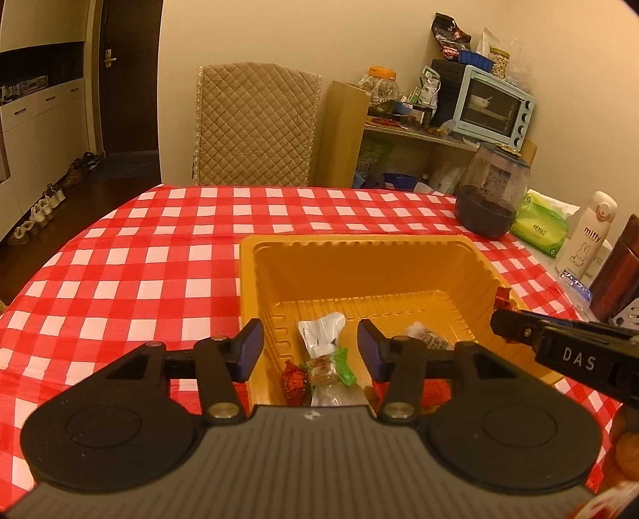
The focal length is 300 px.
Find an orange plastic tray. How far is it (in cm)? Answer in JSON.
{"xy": [372, 243], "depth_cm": 30.1}
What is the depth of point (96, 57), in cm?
176.5
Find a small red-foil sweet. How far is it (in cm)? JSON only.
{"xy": [293, 379], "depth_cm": 21.2}
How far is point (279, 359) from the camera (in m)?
0.25
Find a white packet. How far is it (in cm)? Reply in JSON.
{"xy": [322, 333], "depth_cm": 24.7}
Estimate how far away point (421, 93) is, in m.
1.08
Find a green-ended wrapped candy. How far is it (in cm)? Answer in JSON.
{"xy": [324, 366], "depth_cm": 20.9}
